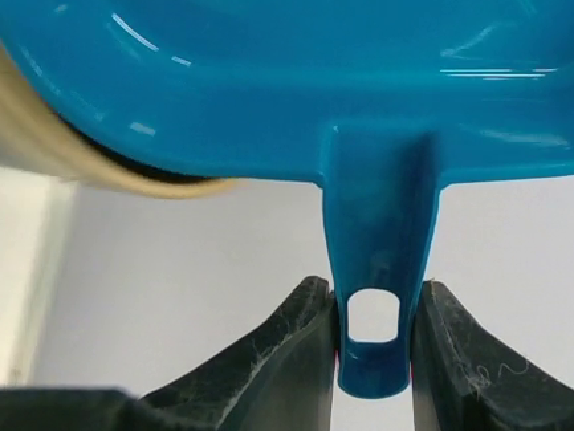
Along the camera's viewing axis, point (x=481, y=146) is 10 centimetres out.
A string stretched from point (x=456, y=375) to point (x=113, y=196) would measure 51 centimetres.
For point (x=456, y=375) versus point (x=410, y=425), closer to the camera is point (x=456, y=375).
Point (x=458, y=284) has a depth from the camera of 42 centimetres.
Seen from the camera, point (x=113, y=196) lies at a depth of 56 centimetres.
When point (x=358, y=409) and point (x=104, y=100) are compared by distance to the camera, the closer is point (x=104, y=100).
